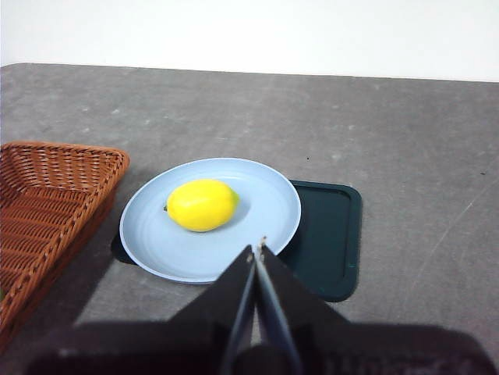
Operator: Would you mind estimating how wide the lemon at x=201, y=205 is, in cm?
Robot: Looks like 6.4 centimeters.
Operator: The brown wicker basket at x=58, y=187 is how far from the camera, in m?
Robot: The depth is 0.471 meters.
